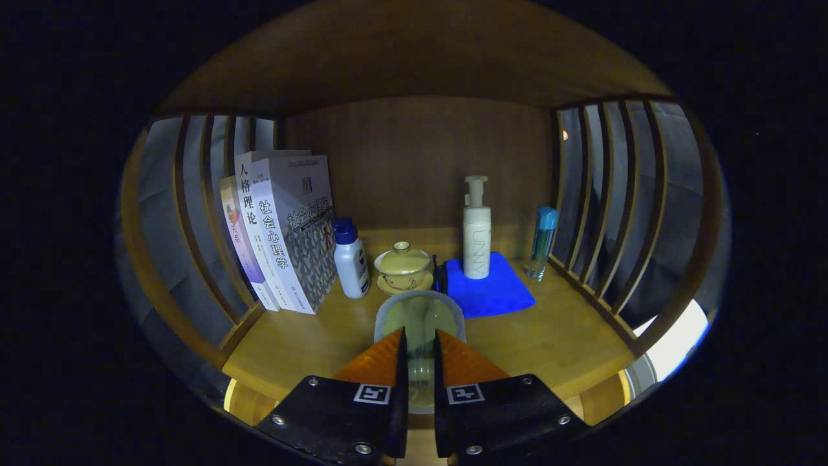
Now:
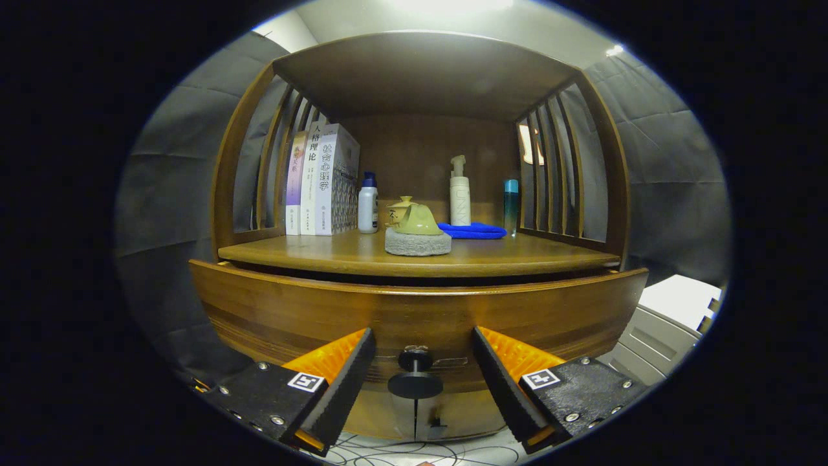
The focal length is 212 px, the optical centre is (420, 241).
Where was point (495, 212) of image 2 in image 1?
[520, 236]
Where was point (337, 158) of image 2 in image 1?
[287, 215]
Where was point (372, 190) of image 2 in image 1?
[353, 248]
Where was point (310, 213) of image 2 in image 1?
[282, 291]
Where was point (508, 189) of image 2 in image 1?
[545, 226]
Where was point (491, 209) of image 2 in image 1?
[515, 231]
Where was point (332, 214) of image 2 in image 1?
[307, 292]
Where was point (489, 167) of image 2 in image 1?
[516, 175]
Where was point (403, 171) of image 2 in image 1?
[394, 189]
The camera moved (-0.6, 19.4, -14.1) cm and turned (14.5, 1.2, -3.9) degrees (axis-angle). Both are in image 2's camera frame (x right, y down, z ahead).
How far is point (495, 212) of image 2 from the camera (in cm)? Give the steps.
Same point in image 1: (520, 236)
Lens distortion: too large to triangulate
Estimated depth ~ 54.4 cm
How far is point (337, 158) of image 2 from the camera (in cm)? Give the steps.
Same point in image 1: (287, 215)
Lens distortion: too large to triangulate
Estimated depth ~ 36.8 cm
